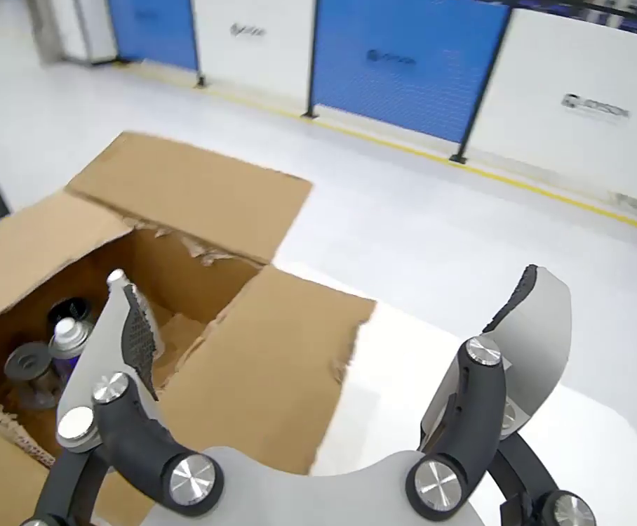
Operator: How far is point (x=26, y=58) from me, looking through this camera? (Unit: meters)
Robot: Close to 3.89 meters.
Operator: I'd like the distance from the camera to point (x=570, y=240). (Unit: meters)
Robot: I'd estimate 1.94 meters.
Operator: Find out if point (x=468, y=194) is farther than 5.3 meters from the camera
Robot: No.
Operator: How far away from the viewer does point (x=126, y=286) sit? (Unit: meters)
Robot: It's about 0.12 meters away.
Operator: Does point (x=509, y=77) appear closer to the camera than point (x=223, y=89) in this picture?
Robot: Yes.
Operator: Determine the distance from point (x=441, y=361) to point (x=223, y=89). (Unit: meters)
Robot: Somewhere around 3.75 meters.
Operator: Point (x=468, y=194) to point (x=570, y=240), how far? (Unit: meters)
Robot: Approximately 0.68 meters.
Operator: Looking at this photo, what's the depth of point (x=441, y=361)? (Unit: meters)
Robot: Approximately 0.46 meters.
